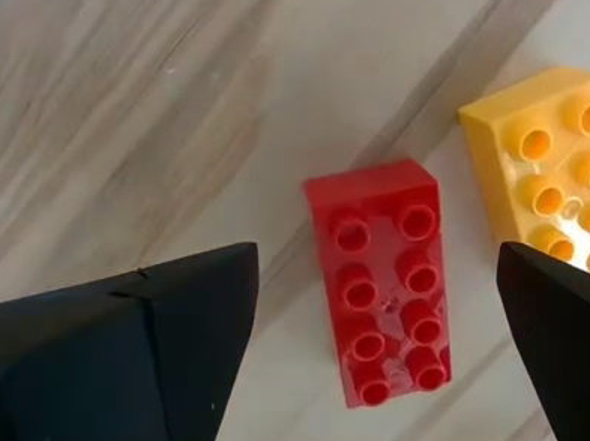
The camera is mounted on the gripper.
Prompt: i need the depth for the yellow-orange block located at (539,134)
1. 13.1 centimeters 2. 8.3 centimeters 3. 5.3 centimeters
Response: 1.

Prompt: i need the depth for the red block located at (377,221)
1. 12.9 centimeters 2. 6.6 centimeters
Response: 1.

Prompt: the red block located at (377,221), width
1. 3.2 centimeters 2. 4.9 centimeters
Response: 1.

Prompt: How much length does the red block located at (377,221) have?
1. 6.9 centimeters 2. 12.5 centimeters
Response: 1.

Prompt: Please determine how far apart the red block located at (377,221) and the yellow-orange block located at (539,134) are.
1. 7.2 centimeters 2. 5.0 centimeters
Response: 2.

